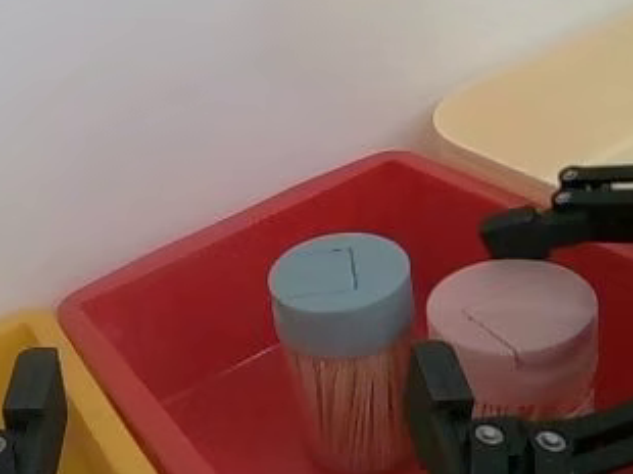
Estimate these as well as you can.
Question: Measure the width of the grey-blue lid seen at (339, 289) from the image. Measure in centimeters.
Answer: 4.8 cm

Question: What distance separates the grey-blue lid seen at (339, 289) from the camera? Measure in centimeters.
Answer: 27.9 cm

